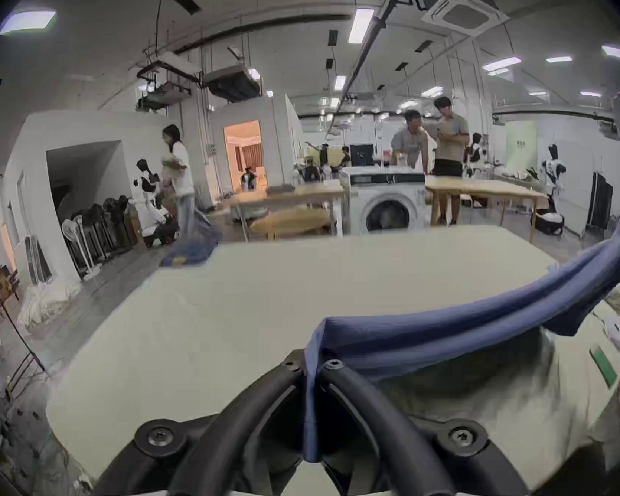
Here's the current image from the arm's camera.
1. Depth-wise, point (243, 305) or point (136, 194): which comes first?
Point (243, 305)
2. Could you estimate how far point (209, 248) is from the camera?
3.2ft
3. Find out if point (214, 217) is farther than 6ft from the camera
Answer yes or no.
Yes
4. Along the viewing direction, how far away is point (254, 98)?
16.8ft
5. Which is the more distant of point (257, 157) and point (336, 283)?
Point (257, 157)
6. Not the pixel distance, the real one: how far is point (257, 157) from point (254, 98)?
6.1ft
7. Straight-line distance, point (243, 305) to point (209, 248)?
1.7ft
